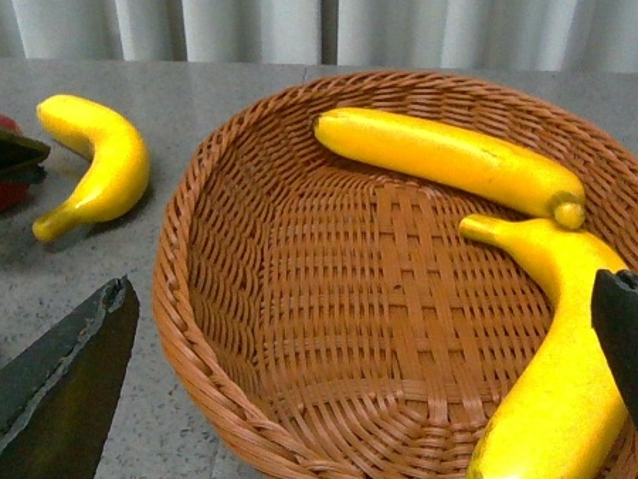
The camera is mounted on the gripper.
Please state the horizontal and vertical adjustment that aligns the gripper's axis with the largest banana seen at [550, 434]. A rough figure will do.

Right 8 cm; down 11 cm

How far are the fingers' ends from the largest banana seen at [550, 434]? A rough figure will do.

14 cm

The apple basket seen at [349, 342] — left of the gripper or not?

No

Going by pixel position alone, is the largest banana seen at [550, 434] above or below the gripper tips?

Below

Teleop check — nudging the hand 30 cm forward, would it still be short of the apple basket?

No

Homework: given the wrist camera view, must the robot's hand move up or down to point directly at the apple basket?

Down

